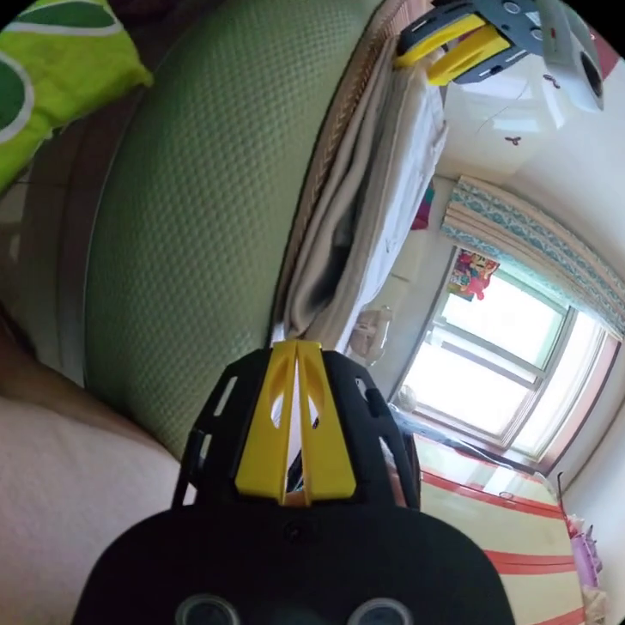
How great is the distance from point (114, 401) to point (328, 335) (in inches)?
12.71

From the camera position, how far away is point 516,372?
229.4cm

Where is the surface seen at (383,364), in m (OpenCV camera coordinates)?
(0.780, 0.549, 2.530)

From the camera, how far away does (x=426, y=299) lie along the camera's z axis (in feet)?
7.688

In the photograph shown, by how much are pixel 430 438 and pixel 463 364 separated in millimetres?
1011

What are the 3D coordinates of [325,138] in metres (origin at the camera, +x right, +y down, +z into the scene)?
(0.017, -0.195, 0.236)

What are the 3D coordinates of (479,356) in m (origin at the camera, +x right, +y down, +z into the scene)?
(1.980, 0.453, 2.434)

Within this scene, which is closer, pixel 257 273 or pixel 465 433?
pixel 257 273

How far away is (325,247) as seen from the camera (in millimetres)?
272

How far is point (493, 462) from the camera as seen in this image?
1.978 m

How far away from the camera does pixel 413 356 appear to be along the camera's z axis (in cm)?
244.2

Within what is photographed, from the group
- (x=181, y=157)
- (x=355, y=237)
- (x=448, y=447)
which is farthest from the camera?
(x=448, y=447)

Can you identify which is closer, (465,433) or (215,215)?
(215,215)

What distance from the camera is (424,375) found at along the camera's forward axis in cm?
271.0

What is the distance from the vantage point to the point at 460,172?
6.339 ft

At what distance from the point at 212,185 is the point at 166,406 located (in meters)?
0.251

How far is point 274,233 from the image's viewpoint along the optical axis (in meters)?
0.233

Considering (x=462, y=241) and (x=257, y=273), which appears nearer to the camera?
(x=257, y=273)

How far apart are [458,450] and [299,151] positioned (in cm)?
283.8

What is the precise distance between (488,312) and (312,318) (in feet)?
9.473

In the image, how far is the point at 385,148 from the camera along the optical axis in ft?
0.842

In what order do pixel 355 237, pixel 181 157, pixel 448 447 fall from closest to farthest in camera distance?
pixel 181 157
pixel 355 237
pixel 448 447

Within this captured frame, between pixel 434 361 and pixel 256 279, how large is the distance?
290.6 cm
